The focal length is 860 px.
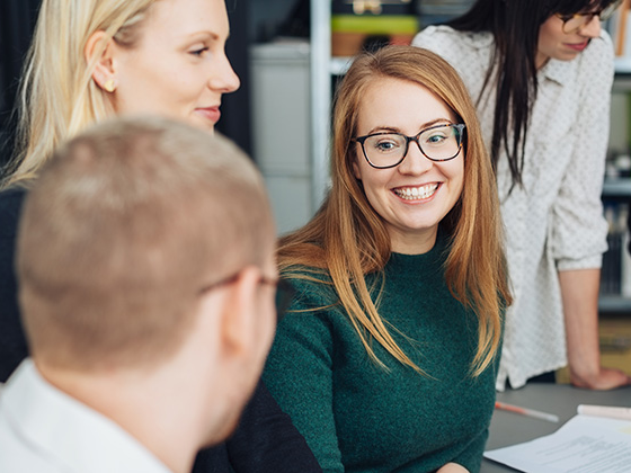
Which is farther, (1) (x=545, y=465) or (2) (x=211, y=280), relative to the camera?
(1) (x=545, y=465)

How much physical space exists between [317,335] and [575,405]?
0.60 meters

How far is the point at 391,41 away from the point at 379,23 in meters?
0.09

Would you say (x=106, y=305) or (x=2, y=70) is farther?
(x=2, y=70)

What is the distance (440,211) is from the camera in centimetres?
140

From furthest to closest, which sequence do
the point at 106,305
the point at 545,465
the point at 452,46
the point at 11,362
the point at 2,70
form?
the point at 2,70, the point at 452,46, the point at 545,465, the point at 11,362, the point at 106,305

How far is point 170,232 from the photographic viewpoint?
2.05 ft

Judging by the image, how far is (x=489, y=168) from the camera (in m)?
1.46

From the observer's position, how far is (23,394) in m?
0.67

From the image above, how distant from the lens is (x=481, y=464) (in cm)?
138

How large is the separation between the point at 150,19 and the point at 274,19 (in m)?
2.46

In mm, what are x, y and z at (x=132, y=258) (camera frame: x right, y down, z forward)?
(-131, 16, 621)

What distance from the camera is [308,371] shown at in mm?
1256

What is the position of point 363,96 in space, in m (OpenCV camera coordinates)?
(0.08, -0.23, 1.40)

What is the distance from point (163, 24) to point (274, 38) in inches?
84.1

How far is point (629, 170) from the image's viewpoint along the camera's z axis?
118 inches

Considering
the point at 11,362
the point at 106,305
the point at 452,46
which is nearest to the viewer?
the point at 106,305

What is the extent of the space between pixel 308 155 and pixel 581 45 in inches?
60.5

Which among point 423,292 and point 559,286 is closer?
point 423,292

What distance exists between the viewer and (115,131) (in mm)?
659

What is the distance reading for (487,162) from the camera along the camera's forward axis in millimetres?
1454

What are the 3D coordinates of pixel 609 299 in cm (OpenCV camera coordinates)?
(108, 23, 311)

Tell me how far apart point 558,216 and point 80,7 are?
3.75 ft
